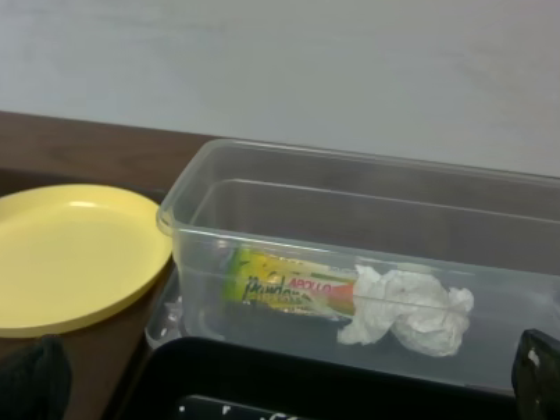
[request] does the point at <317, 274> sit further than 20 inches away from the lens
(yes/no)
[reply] no
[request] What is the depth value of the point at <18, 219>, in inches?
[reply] 15.8 inches
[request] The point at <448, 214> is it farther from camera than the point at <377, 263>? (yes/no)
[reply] yes
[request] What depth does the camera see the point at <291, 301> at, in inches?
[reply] 10.7 inches
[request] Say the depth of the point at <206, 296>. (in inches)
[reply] 11.1 inches
